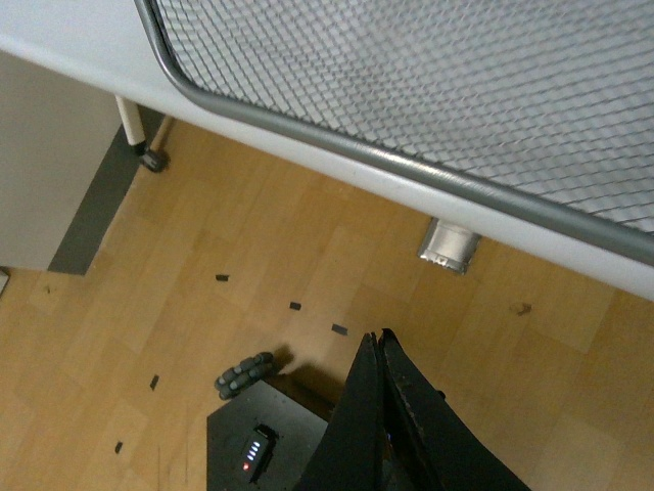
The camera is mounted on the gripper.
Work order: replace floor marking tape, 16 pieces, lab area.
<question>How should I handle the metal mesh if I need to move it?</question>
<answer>Hold it by its sturdy rounded metal frame rather than pushing on the thin wire mesh.</answer>
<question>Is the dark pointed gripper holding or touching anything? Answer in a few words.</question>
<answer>Nothing that can be seen</answer>
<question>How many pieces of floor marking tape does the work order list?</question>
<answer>The work order lists 16 pieces of floor marking tape.</answer>
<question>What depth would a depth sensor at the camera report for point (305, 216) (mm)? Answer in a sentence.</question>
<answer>Point (305, 216) appears at a camera distance of 1058 mm.</answer>
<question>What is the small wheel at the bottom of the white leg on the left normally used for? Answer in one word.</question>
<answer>Rolling</answer>
